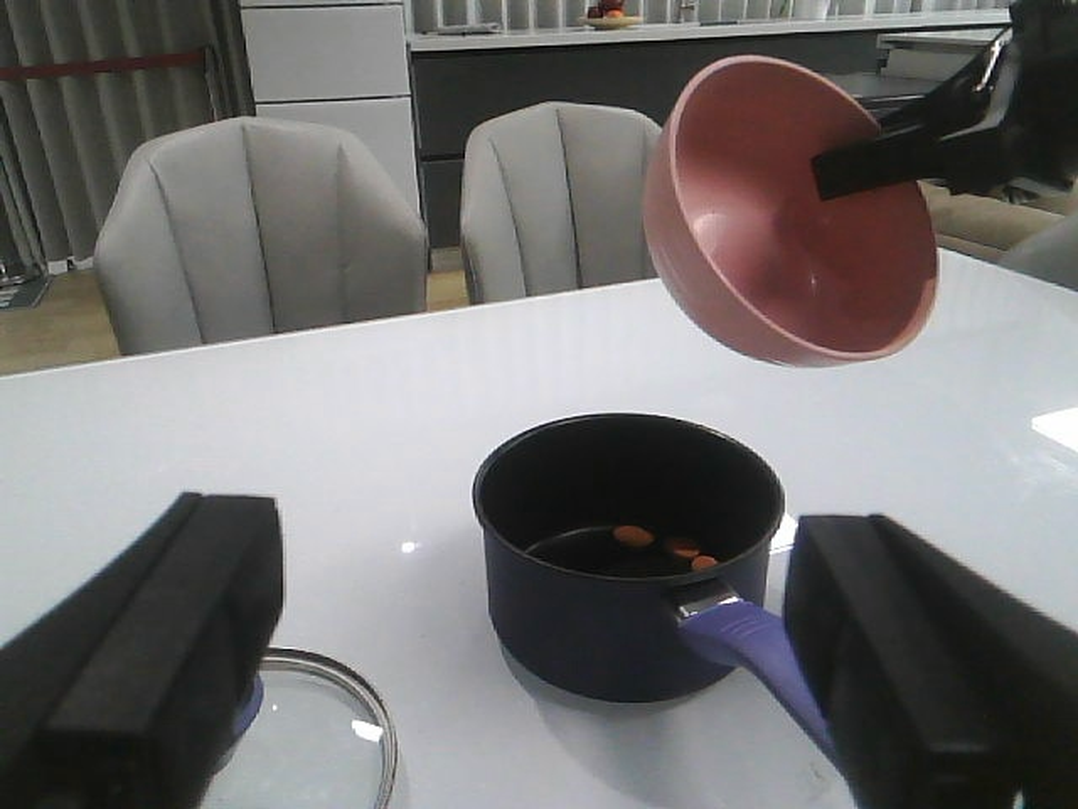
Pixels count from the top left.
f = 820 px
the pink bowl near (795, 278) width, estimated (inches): 4.7
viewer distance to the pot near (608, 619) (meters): 0.393
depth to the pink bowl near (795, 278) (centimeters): 37.1
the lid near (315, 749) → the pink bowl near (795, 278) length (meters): 0.319
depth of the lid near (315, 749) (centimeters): 40.5
